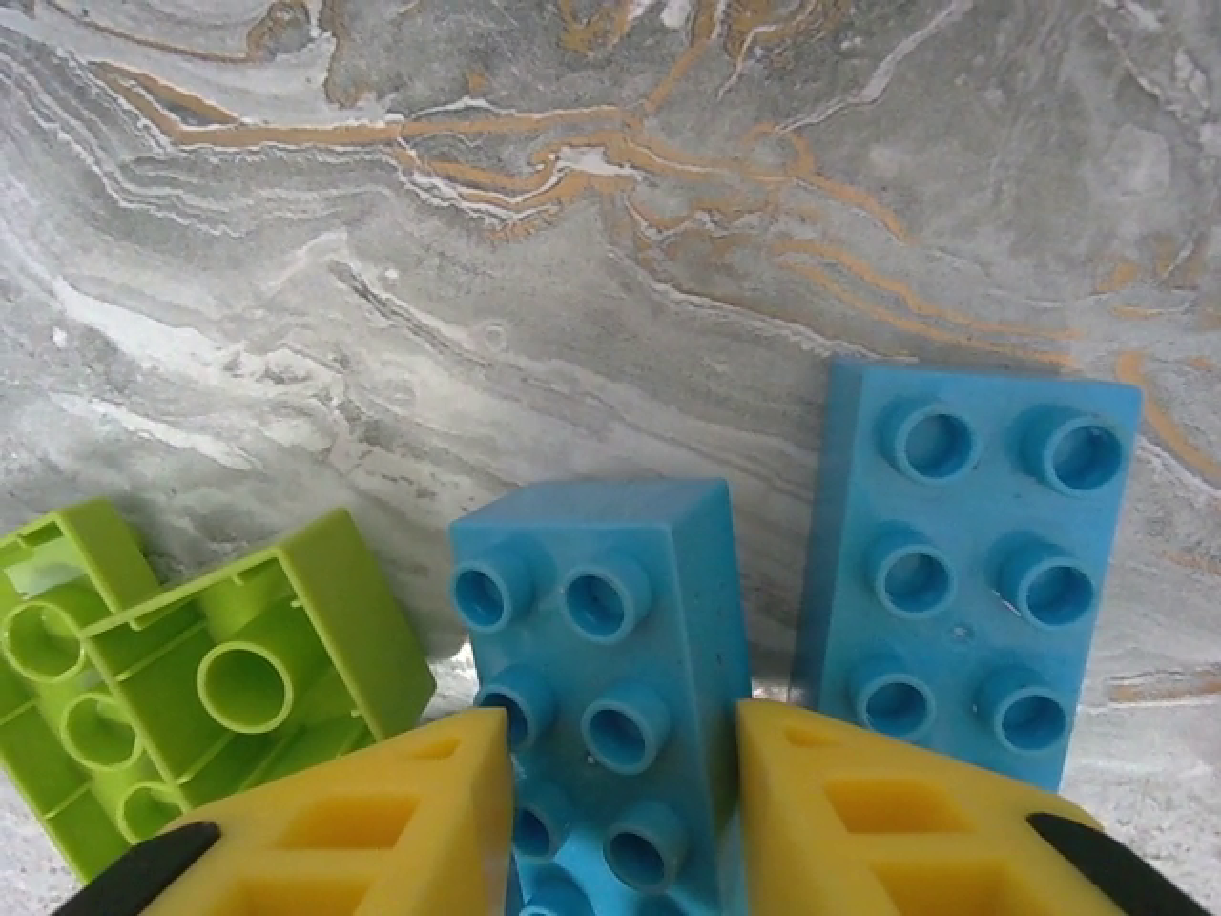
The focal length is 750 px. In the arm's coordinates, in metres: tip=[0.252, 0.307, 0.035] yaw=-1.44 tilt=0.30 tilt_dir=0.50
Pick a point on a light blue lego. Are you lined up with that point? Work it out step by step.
Light blue lego: at (611, 649)
Going straight down, the gripper lands at: (621, 740)
Error right in the image ≈ 0.000 m
Error up in the image ≈ 0.014 m
Image right, in the arm's axes = (cos(yaw), sin(yaw)) = (cos(-1.44), sin(-1.44)) = (0.130, -0.991)
Image up, in the arm's axes = (-sin(yaw), cos(yaw)) = (0.991, 0.130)
Move = error right × image right + error up × image up = 0.000 × (0.130, -0.991) + 0.014 × (0.991, 0.130) = (0.014, 0.002) m
New position = tip + move = (0.252, 0.307) + (0.014, 0.002) = (0.266, 0.309) m
Distance to move = √(0.014² + 0.002²) = 0.014 m
Lined up (within 0.02 m)? 0.014 < 0.02, so yes
